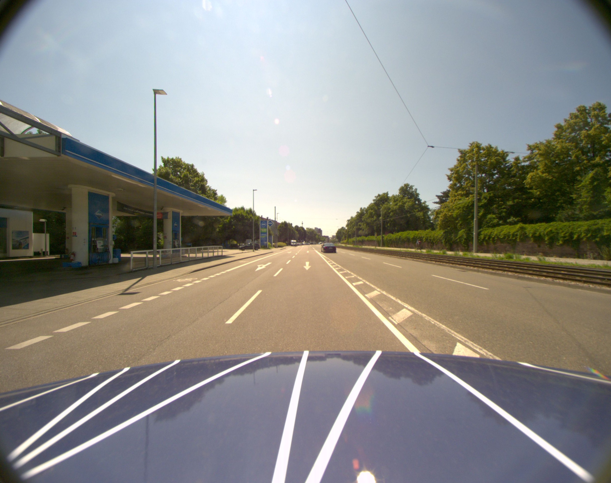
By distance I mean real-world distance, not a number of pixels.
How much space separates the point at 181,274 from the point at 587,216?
29915mm

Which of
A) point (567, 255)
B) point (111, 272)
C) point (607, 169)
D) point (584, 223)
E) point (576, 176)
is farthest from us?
point (576, 176)

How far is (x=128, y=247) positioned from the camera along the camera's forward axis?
3922 centimetres

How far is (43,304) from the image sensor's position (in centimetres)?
622

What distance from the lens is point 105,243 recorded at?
13450 mm

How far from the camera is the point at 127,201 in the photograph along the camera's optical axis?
53.4 ft

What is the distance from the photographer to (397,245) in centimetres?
4862

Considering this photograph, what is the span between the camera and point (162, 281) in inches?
392

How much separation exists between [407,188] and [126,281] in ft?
217

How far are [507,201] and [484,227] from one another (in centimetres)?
400

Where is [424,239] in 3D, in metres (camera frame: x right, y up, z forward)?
(20.60, 0.77, 37.39)

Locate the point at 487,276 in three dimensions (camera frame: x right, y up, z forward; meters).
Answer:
(8.72, -1.58, 10.33)

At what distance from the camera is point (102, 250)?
1323 centimetres

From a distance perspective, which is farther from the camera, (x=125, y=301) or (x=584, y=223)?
(x=584, y=223)

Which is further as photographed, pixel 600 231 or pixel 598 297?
pixel 600 231

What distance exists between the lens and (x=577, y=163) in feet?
72.2

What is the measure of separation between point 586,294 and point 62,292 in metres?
17.3

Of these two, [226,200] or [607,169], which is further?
[226,200]

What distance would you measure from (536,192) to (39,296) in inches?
1555

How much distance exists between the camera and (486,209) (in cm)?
2644

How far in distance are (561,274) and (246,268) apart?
1756 cm

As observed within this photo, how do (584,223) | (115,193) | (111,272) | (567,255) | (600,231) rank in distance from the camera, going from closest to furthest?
(111,272) < (115,193) < (600,231) < (584,223) < (567,255)

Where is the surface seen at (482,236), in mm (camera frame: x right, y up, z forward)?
(20594, 857, 25129)
